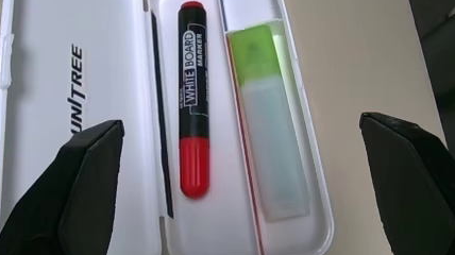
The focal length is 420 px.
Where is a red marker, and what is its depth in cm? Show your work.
Position in the image: (195, 146)
Endpoints: (179, 100), (207, 99)
Apparent span = √((207 - 179)² + (100 - 99)²) = 28 px
Actual span ≈ 1.6 cm
Distance = focal length · actual span / apparent span = 420 · 1.6 / 28 = 24.0 cm
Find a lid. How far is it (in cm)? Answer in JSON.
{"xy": [81, 58], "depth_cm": 23.3}
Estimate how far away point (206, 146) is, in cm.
23.7
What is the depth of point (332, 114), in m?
0.234
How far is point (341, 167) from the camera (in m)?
0.223
